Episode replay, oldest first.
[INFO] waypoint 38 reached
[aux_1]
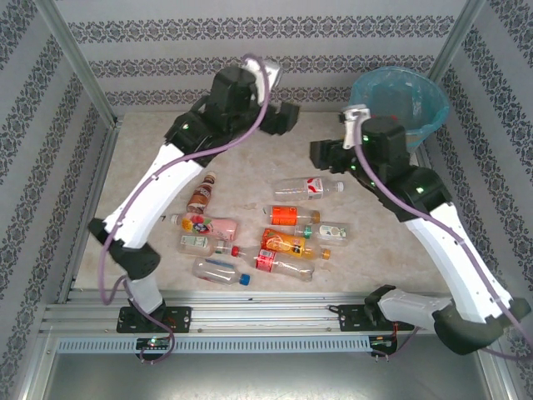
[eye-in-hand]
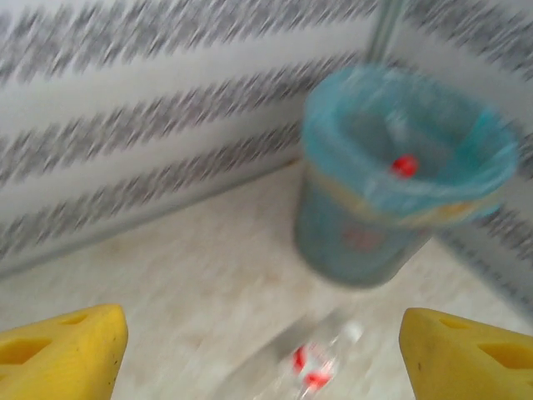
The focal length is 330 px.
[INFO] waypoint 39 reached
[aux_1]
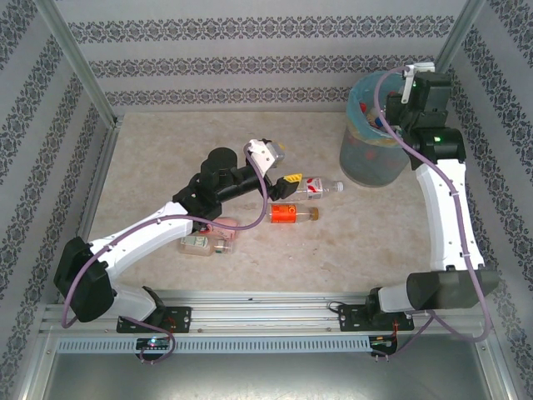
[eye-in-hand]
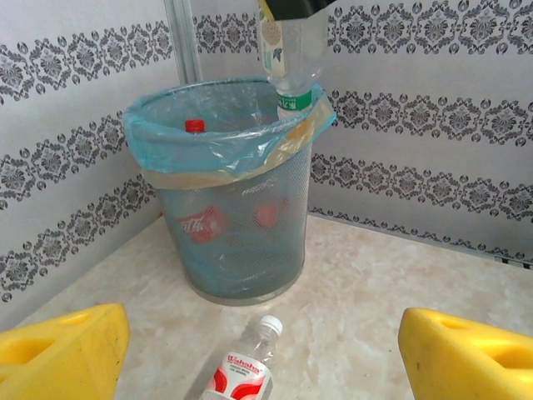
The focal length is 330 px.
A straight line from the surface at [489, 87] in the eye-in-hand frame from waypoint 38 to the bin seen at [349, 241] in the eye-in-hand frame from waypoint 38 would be 36 centimetres long.
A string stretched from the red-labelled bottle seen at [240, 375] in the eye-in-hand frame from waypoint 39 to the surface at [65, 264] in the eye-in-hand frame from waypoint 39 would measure 40 centimetres.
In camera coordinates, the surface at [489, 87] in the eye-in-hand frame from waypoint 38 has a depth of 54 centimetres.
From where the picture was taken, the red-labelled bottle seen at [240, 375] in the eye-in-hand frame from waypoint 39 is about 35 centimetres away.
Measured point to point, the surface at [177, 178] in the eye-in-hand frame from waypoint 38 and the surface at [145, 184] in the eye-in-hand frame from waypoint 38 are 6 centimetres apart.
